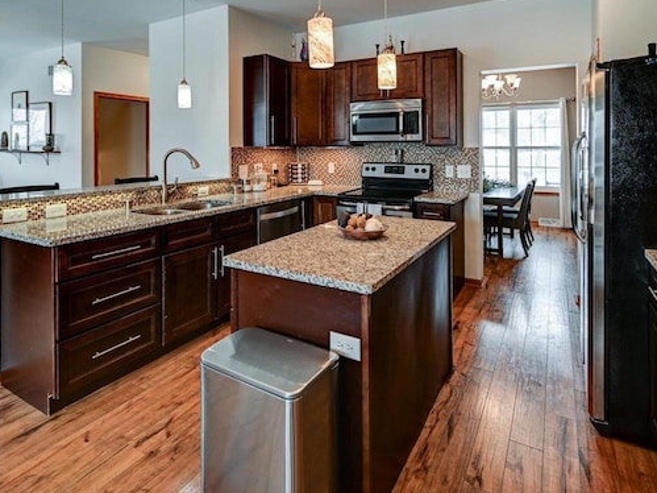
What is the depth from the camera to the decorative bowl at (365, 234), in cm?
223.3
